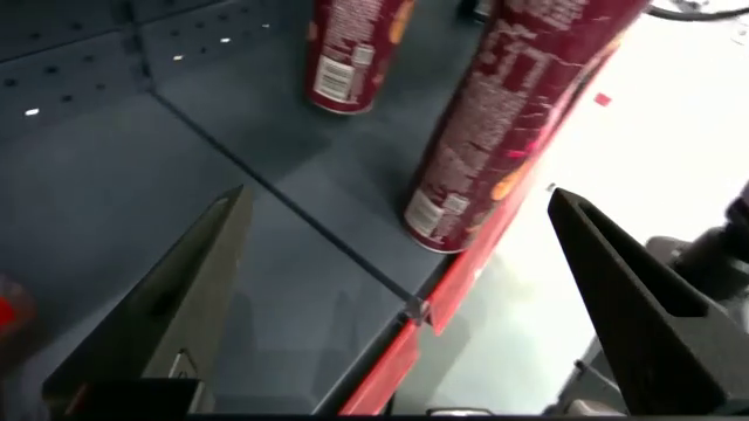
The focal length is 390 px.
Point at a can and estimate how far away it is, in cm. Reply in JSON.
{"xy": [550, 36], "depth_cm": 17.0}
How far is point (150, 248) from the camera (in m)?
0.248
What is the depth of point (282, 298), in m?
0.246
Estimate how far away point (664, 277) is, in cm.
8.8
